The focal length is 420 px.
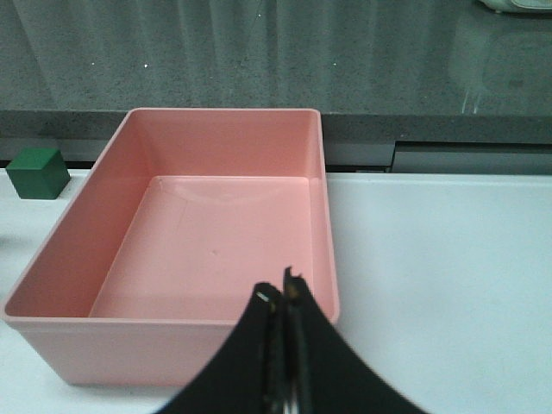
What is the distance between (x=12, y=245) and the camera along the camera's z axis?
500 millimetres

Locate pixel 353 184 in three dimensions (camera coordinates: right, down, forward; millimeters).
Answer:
(109, -18, 582)

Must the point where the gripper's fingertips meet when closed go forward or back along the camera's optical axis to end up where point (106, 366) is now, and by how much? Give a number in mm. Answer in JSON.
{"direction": "forward", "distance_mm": 222}

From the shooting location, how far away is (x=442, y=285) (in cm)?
44.6

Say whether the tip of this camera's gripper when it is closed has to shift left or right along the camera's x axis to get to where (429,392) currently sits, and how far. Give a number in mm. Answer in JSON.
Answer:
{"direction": "right", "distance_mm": 127}

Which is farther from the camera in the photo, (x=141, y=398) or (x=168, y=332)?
(x=141, y=398)

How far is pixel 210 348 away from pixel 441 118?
0.403 metres

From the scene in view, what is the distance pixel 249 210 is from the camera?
0.538 m

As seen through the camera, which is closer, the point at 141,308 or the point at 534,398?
the point at 534,398

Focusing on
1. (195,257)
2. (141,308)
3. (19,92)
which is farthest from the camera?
(19,92)

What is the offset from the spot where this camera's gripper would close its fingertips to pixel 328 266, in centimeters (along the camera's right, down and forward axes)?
(4.1, 2.5, 22.8)

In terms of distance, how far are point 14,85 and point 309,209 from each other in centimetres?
45.9

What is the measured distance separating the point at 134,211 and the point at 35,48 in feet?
1.337

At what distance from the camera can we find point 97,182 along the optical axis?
0.440m

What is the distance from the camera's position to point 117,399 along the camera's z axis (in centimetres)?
35.7

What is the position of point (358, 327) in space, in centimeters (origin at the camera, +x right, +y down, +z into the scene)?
(8.1, 12.4, 40.7)

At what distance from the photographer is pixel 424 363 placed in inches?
14.89

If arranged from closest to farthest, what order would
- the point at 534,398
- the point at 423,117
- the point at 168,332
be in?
the point at 168,332 → the point at 534,398 → the point at 423,117

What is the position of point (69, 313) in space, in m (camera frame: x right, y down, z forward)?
(-0.182, 0.104, 0.382)

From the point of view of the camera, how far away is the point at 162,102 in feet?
1.889

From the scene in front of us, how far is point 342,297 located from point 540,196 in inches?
12.60

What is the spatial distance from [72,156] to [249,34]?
0.385 meters

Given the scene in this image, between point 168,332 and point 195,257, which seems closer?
point 168,332

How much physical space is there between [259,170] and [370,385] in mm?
524

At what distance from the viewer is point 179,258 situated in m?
0.474

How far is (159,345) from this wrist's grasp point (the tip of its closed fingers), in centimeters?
22.7

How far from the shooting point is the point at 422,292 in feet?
1.438
